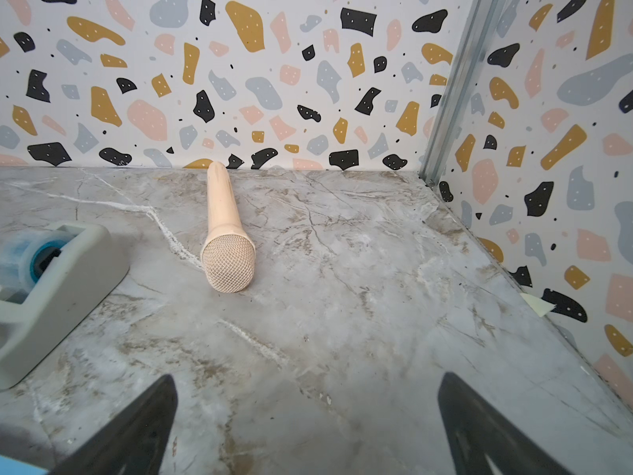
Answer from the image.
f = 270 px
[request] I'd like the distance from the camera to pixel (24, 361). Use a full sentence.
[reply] Pixel (24, 361) has a depth from the camera of 17.5 centimetres.
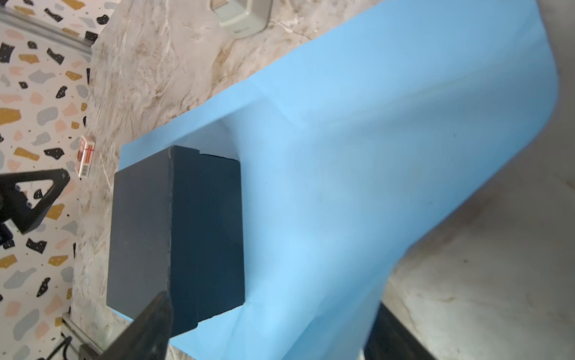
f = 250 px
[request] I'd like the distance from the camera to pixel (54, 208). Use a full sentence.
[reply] Pixel (54, 208) has a depth from the camera of 62.3 centimetres.
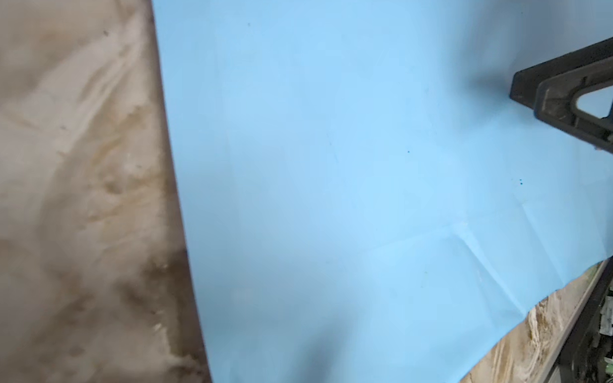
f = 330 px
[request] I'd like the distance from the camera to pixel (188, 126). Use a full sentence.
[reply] Pixel (188, 126) has a depth from the camera of 9.6 centimetres.
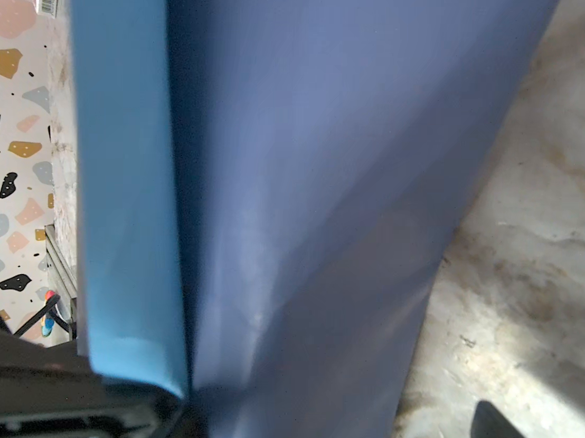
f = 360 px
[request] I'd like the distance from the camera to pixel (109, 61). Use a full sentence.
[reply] Pixel (109, 61) has a depth from the camera of 6.5 centimetres.
